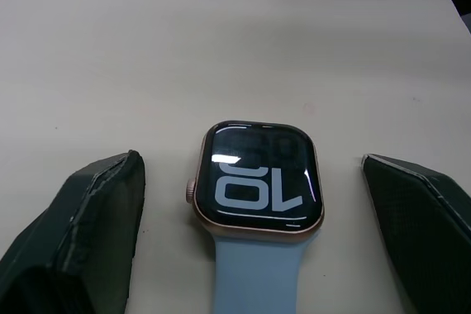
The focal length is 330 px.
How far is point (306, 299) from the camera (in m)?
0.087
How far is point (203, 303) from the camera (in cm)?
8.5
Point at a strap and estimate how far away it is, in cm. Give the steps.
Location: (256, 273)
Edge pixels: (216, 287), (296, 291)
Size in the image = √((296 − 216)² + (291 − 287)²) = 80 px
Actual size ≈ 2.0 cm
Depth = focal length × actual size / size in the image = 330 × 2.0 / 80 = 8.2 cm
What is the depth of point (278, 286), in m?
0.079
